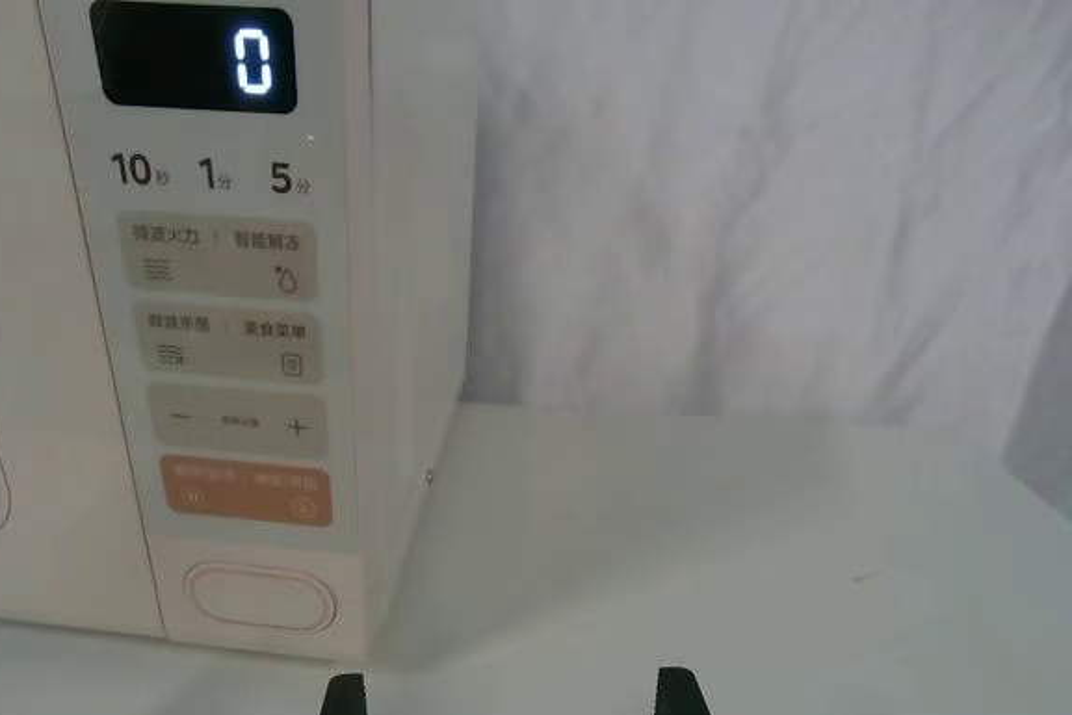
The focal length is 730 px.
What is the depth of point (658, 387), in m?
0.591
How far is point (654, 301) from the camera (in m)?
0.559
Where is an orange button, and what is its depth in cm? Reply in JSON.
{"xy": [274, 493], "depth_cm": 24.4}
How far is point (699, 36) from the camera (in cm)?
47.8
